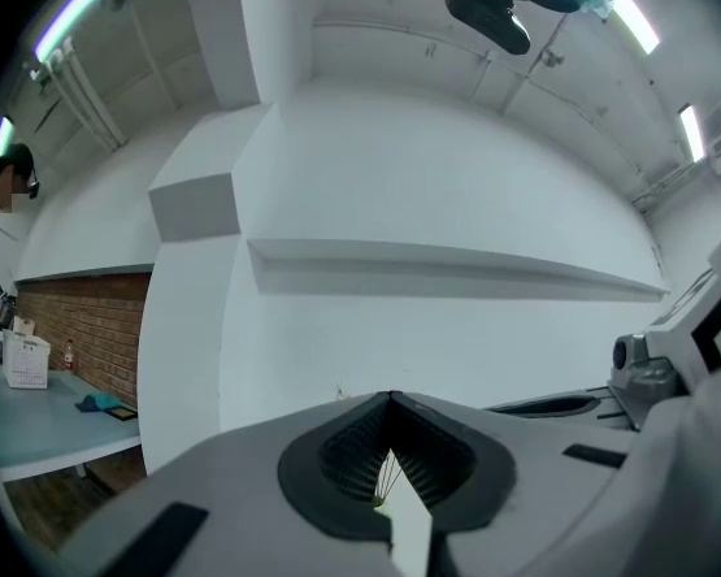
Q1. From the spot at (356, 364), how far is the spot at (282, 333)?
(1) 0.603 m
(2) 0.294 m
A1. (2) 0.294 m

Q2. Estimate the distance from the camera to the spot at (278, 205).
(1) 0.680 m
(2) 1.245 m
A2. (1) 0.680 m

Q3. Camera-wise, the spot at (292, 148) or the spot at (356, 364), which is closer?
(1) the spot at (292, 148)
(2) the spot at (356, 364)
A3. (2) the spot at (356, 364)

